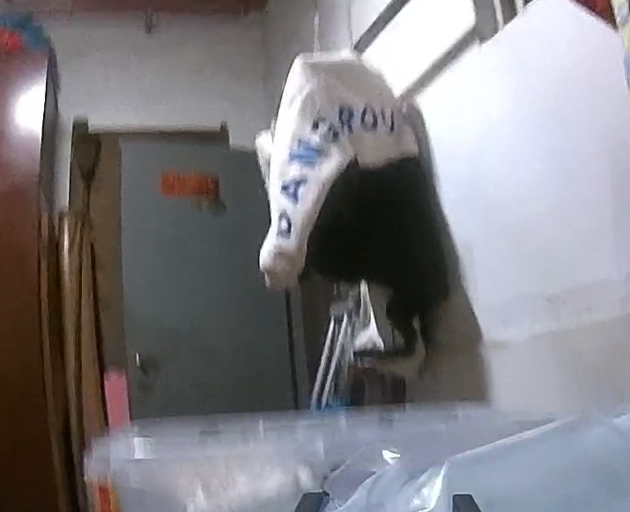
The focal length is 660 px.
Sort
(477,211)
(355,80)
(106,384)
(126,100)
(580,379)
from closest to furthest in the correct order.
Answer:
(580,379) → (477,211) → (355,80) → (106,384) → (126,100)

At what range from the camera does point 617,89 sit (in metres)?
1.069

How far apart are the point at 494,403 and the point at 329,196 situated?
1.976 ft

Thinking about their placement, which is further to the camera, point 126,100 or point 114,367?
point 126,100

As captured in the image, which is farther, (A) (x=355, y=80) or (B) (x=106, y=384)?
(B) (x=106, y=384)

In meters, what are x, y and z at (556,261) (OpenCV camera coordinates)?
(0.471, 0.002, 1.234)

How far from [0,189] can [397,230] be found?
1.695 m

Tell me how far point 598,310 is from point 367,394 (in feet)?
3.240

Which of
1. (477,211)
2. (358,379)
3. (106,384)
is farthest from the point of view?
(106,384)

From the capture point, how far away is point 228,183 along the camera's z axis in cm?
304.2

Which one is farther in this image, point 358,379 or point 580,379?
point 358,379

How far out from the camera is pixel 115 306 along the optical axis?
2.797 metres

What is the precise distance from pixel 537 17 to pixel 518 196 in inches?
15.59

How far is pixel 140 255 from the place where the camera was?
283.8cm

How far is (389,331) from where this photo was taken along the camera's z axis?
64.34 inches

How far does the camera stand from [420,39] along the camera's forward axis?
1.778 meters

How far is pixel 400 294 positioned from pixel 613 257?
617mm

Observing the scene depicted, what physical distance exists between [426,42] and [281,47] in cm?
147.6

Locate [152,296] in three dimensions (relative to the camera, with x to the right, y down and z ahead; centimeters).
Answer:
(-70.8, 16.3, 281.4)

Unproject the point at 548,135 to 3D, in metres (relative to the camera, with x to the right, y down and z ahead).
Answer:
(0.464, -0.256, 1.265)

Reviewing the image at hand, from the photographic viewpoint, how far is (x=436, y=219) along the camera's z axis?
65.72 inches

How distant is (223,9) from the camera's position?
3356 millimetres

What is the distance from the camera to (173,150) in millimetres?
2999
